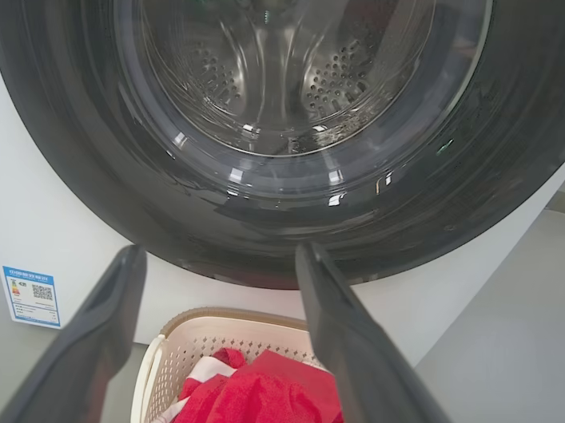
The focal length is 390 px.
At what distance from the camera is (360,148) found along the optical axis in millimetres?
400

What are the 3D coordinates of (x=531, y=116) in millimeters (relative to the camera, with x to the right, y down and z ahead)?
(197, -77, 335)

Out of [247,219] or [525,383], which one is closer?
[247,219]

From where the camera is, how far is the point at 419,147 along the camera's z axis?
1.233ft

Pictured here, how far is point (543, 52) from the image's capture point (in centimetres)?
30.8

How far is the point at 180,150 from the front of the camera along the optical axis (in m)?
0.386

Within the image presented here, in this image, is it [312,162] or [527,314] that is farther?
[527,314]

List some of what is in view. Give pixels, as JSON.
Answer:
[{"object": "steel drum", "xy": [267, 73]}]

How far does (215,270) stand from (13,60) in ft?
0.908

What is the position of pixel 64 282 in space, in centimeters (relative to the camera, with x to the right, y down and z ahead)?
(-28.7, 9.6, 48.3)

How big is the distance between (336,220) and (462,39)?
0.189 meters

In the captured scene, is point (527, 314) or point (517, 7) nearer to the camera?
point (517, 7)

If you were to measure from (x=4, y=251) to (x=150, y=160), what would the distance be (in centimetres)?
25.9

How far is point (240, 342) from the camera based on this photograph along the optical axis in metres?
0.529

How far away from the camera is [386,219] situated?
0.399m

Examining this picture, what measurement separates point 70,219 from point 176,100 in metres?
0.193

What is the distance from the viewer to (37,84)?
298 millimetres

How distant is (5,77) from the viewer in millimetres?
295
